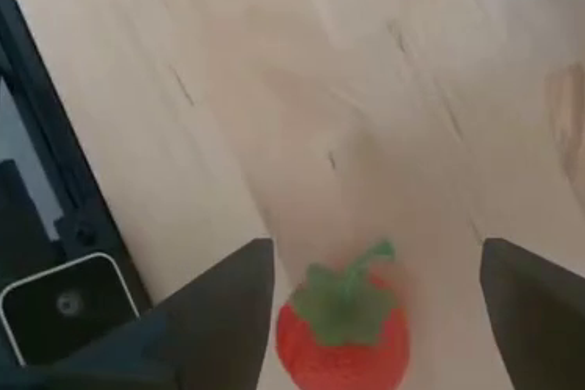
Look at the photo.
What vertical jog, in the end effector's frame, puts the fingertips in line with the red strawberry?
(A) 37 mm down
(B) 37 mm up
(A) 37 mm down
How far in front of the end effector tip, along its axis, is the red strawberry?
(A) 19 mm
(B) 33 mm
(A) 19 mm
